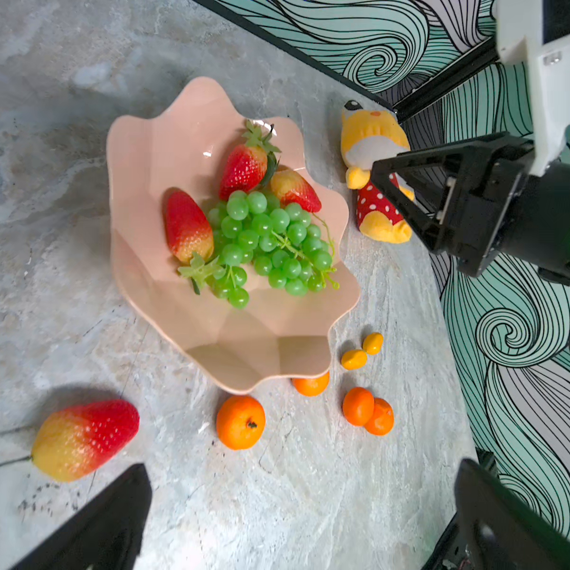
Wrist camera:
Horizontal direction the fruit bowl at (255, 343) must be moved in the image to align with the gripper: right.
If the fruit bowl at (255, 343) were picked up and set down at the yellow plush toy, it would have traveled across the image to the right.
best vertical move in the frame to get closer to the strawberry at (290, 186): up
The vertical direction in the picture that takes the strawberry at (290, 186) to the fruit bowl at (255, 343) is down.
With the yellow plush toy as reference, camera depth of the fruit bowl at (255, 343): closer.
The translation of the yellow plush toy at (375, 139) that puts it where the strawberry at (290, 186) is, in camera coordinates, is 11 cm to the left, 10 cm down and 13 cm back.
